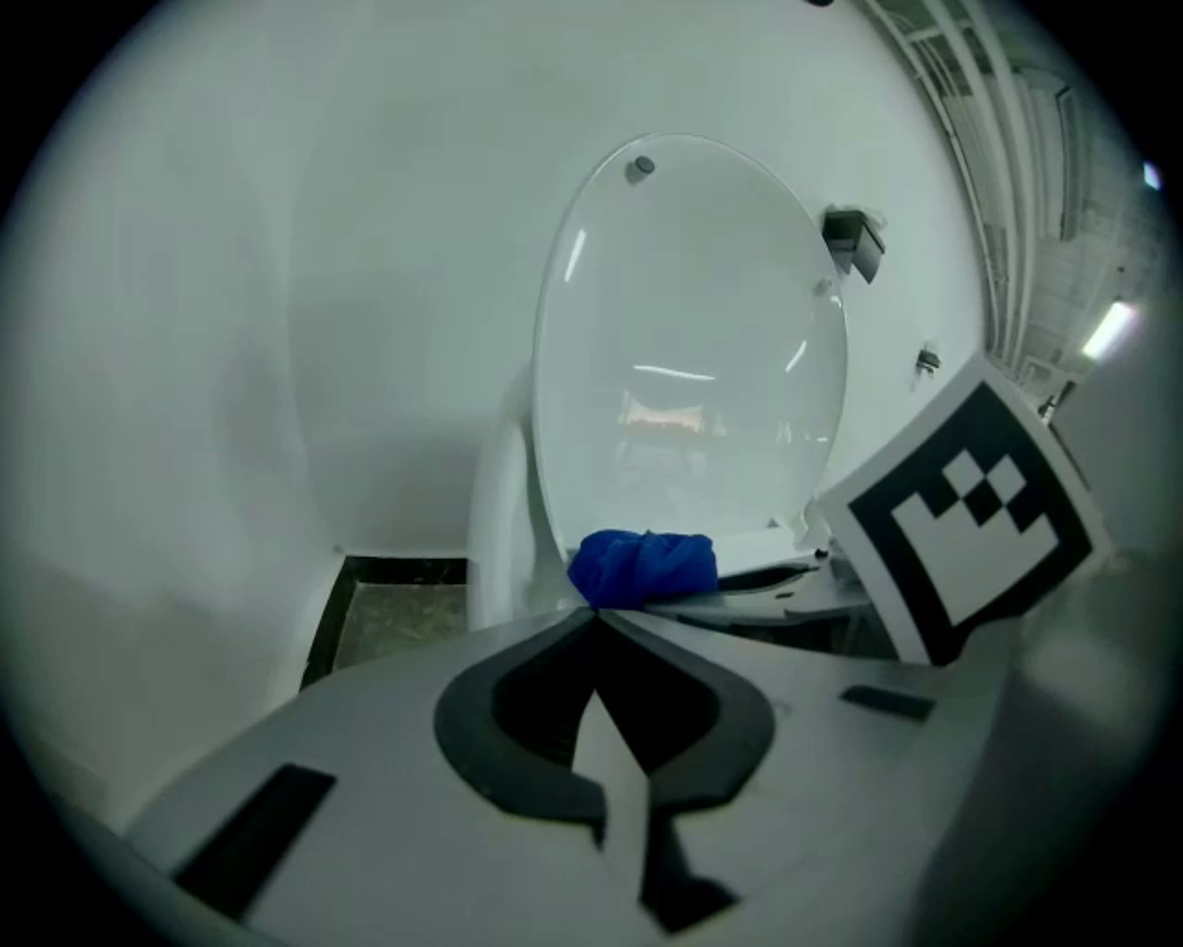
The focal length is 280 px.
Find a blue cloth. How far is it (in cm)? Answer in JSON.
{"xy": [642, 563], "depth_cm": 14.5}
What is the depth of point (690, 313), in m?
0.199
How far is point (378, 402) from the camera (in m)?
0.407
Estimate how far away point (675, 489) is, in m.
0.244
